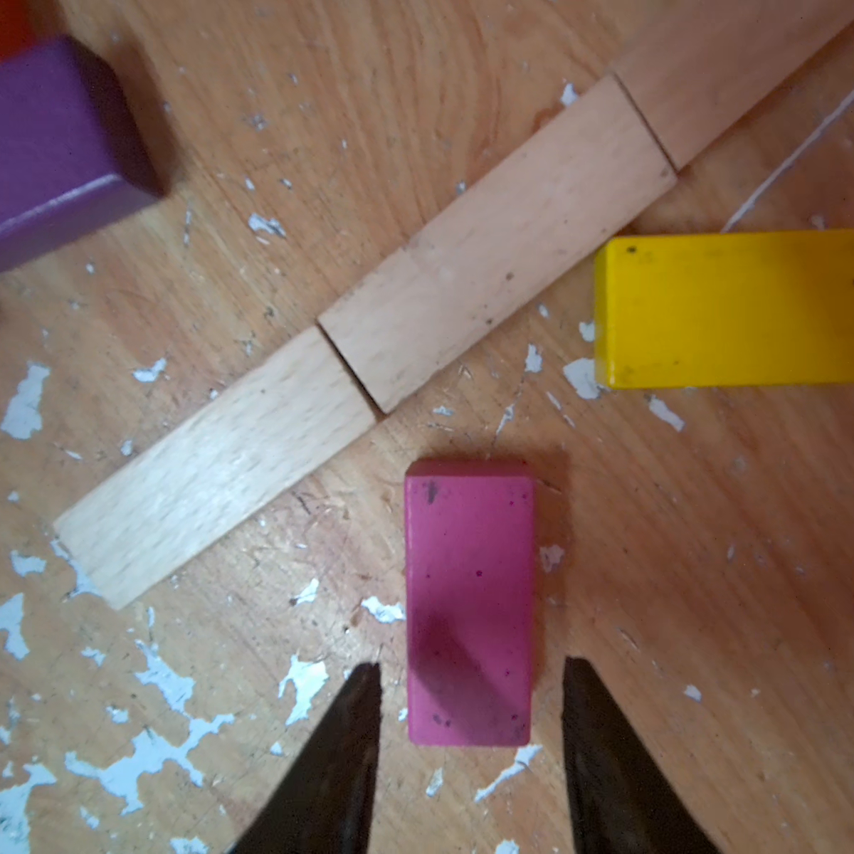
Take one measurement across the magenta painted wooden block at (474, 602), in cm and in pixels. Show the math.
Real size ~ 2.6 cm
Edges: (407, 604), (532, 602)
Size in the image = sqrt((532 - 407)**2 + (604 - 602)**2) = 125 px
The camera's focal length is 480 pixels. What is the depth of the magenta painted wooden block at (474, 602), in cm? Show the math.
Depth = focal length * real size / size in the image = 480 * 2.6 / 125 = 10.0 cm
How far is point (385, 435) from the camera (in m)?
0.120
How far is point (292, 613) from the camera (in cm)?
12.6
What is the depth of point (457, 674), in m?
0.103
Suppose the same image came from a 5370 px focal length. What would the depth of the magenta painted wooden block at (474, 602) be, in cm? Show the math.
Depth = focal length * real size / size in the image = 5370 * 2.6 / 125 = 111.7 cm
